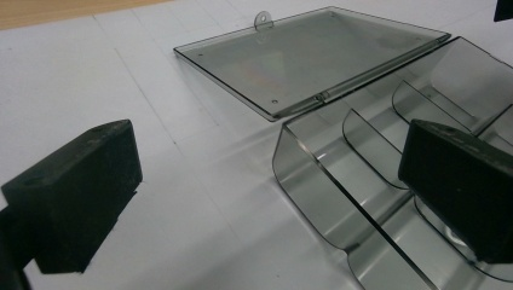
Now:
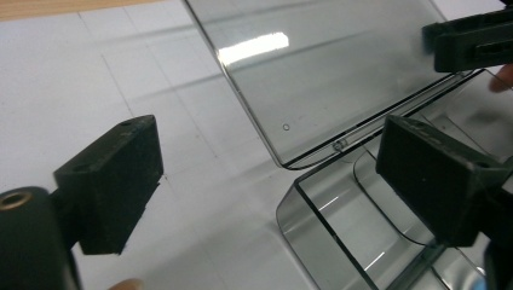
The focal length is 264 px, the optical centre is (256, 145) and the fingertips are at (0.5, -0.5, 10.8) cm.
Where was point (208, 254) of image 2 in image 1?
[213, 201]
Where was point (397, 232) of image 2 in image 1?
[384, 181]
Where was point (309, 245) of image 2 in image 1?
[306, 192]
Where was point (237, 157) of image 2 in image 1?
[238, 125]
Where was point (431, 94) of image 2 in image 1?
[406, 57]
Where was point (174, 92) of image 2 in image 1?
[180, 76]
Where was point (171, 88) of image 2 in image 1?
[176, 73]
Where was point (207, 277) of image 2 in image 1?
[213, 219]
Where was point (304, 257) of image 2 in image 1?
[301, 203]
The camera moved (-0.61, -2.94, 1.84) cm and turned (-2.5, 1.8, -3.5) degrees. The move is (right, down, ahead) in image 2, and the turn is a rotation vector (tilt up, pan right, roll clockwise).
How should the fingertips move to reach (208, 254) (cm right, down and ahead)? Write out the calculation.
In image 1: (213, 201)
Lens distortion: small
Corrected for the turn = (213, 201) rotated by (2.5, -1.8, 3.5) degrees = (202, 186)
Disparity in y = 186 - 254 = -68 px
Pixels from centre = 186 - 145 = 41 px
Depth = (focal length * move down - pixels from centre * move ahead) / disparity = (264 * (-2.94) - 41 * 1.84) / (-68) = (-776.16 - 75.44) / (-68) = -851.6 / (-68) = 12.5 cm
Right of the camera = (x - centre x) * depth / focal length = (208 - 256) * 12.5 / 264 = -2.3 cm
Down from the camera = (y - centre y) * depth / focal length = (254 - 145) * 12.5 / 264 = 5.2 cm
Offset = (right, down, depth) - fingertips = (-2.3, 5.2, 12.5) - (0.5, -0.5, 10.8) = (-2.8, 5.7, 1.7) cm
Between the fingers? no
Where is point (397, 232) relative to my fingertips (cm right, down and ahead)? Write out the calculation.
In image 1: (384, 181)
Lens distortion: small
Corrected for the turn = (384, 181) rotated by (2.5, -1.8, 3.5) degrees = (371, 176)
Disparity in y = 176 - 232 = -56 px
Pixels from centre = 176 - 145 = 31 px
Depth = (focal length * move down - pixels from centre * move ahead) / disparity = (264 * (-2.94) - 31 * 1.84) / (-56) = (-776.16 - 57.04) / (-56) = -833.2 / (-56) = 14.9 cm
Right of the camera = (x - centre x) * depth / focal length = (397 - 256) * 14.9 / 264 = 8.0 cm
Down from the camera = (y - centre y) * depth / focal length = (232 - 145) * 14.9 / 264 = 4.9 cm
Offset = (right, down, depth) - fingertips = (8.0, 4.9, 14.9) - (0.5, -0.5, 10.8) = (7.5, 5.4, 4.1) cm
Between the fingers? no
